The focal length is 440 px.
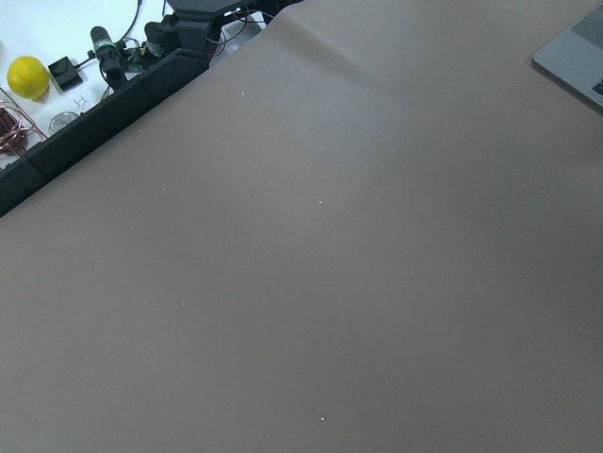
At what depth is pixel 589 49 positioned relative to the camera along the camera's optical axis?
24.88 inches

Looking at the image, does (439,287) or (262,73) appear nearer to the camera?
(439,287)

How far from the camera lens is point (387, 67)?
2.161ft

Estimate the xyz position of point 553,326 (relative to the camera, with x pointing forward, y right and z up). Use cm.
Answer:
(48.6, 27.9, -10.8)

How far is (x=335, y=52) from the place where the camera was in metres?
0.679

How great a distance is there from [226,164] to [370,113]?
21.7cm

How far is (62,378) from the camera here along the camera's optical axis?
503mm

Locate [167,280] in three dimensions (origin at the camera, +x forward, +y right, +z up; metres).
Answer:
(0.543, -0.167, -0.064)

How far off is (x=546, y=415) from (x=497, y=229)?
211 millimetres

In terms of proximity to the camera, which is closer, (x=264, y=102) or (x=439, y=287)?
(x=439, y=287)

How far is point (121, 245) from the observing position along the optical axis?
568mm

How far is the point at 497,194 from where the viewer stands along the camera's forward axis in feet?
1.829

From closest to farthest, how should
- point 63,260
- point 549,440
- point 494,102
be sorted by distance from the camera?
point 549,440
point 63,260
point 494,102

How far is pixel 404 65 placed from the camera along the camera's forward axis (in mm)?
658

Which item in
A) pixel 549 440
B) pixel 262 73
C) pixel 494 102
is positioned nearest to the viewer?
pixel 549 440

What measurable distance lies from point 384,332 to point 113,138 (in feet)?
1.540

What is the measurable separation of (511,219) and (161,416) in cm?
47.0

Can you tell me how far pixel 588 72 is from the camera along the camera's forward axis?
61.5 cm

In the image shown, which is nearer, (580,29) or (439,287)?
(439,287)

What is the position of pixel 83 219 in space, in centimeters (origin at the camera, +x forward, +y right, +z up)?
(58.8, -29.3, 1.3)

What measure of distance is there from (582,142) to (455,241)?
0.230 metres

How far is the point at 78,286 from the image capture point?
1.800ft

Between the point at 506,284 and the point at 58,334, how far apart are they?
0.533m
